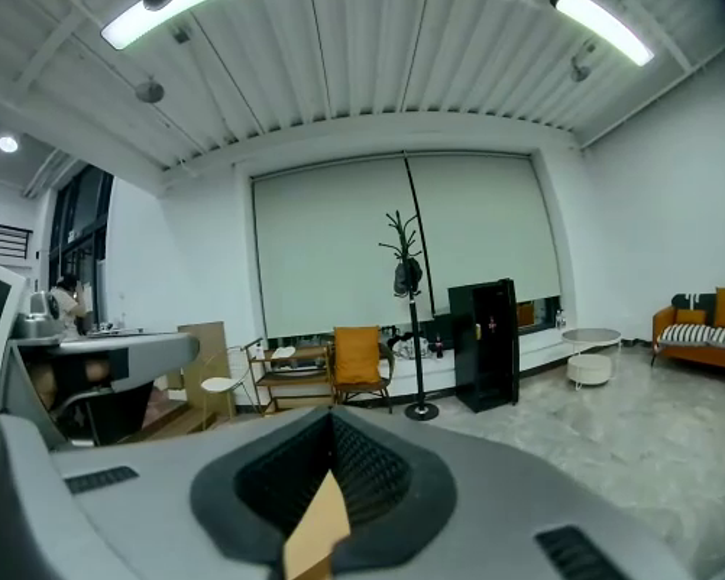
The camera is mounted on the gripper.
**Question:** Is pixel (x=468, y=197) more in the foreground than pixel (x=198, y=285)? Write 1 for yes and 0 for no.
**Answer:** 0

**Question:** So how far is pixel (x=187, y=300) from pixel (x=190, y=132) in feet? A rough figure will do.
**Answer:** 6

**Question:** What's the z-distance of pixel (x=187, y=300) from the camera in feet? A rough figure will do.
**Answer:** 6

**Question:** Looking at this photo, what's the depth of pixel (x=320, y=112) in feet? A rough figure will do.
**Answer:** 6

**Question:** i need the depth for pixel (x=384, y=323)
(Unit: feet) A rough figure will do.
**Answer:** 7

